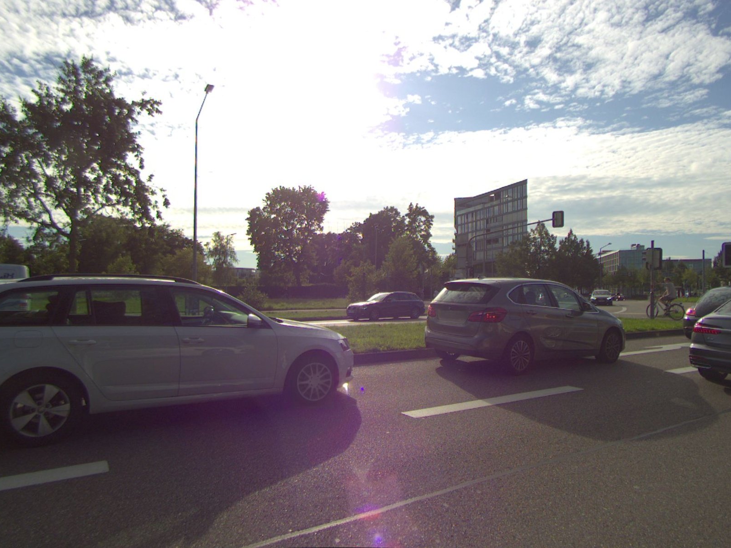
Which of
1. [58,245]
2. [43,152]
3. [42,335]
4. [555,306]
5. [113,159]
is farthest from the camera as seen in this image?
[58,245]

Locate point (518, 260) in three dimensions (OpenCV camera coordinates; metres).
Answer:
(25.06, -2.06, 75.31)

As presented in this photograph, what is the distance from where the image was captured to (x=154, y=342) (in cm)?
428

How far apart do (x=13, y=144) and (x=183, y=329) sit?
17614mm

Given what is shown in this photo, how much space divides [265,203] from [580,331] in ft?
245

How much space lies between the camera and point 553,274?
79.5 meters

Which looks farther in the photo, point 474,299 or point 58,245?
point 58,245

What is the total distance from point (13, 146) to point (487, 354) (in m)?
18.8

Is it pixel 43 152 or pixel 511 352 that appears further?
pixel 43 152

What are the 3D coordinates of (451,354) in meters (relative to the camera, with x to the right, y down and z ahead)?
(1.65, 1.48, 8.74)

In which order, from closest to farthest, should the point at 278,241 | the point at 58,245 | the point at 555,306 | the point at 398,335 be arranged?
the point at 555,306
the point at 398,335
the point at 58,245
the point at 278,241

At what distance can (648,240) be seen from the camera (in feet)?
70.5

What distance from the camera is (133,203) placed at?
19.8 meters

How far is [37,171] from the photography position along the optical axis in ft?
60.6

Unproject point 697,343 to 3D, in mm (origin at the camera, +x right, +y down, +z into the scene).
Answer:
(4972, 997, 7009)

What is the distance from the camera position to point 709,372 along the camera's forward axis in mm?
6897

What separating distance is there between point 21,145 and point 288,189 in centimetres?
6321

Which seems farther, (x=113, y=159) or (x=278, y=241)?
(x=278, y=241)

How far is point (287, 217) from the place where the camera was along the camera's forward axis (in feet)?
252

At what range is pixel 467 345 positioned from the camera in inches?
289

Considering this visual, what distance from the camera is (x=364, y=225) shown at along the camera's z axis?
79.3 metres

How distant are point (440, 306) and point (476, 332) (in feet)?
2.91

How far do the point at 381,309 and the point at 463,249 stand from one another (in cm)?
1338
